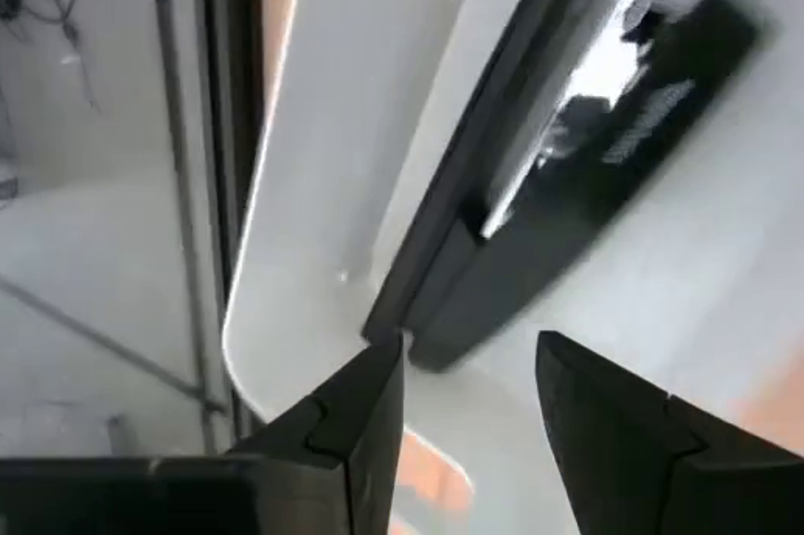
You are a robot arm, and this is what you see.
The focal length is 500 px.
Horizontal and vertical move so the jaws point at the black stapler at pixel (571,163)? Give it in cm.
=> 3.6 to the right, 3.1 up
tcp to the black stapler at pixel (571,163) along the approach axis, how far
Give it in cm. Leave out the unit.
=> 5.8
